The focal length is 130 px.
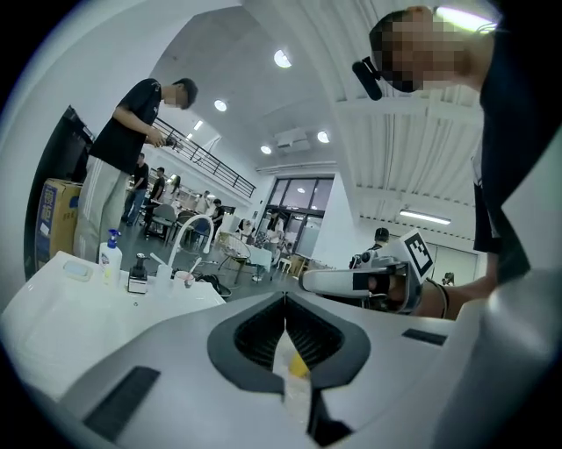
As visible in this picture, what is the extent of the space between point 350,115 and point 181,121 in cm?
681.9

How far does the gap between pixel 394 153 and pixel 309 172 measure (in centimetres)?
456.9

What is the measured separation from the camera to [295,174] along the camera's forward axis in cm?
623.4

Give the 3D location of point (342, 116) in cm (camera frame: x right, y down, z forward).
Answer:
(76.1, -137.3, 129.6)

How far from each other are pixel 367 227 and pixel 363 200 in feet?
4.342

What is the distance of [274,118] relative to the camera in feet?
14.208

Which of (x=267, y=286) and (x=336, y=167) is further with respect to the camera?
(x=336, y=167)

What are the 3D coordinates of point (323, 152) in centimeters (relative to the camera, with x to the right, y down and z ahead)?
(181.8, -322.5, 524.9)

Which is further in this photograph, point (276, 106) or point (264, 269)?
point (276, 106)

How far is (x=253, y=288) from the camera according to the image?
206.8 cm

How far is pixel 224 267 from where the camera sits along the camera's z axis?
2.494 metres

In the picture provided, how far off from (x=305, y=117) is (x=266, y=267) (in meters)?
5.002

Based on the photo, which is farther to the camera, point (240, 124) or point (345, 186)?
point (240, 124)

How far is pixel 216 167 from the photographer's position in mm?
5531

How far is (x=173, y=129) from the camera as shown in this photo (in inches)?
152.12

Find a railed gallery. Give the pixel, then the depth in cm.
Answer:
(206, 159), 534.2 cm

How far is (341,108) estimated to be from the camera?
1.194 metres

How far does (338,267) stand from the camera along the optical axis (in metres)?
4.025

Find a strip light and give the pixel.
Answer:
(426, 217)
